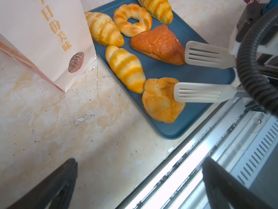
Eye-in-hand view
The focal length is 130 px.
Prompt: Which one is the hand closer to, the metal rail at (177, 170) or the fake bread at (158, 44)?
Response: The metal rail.

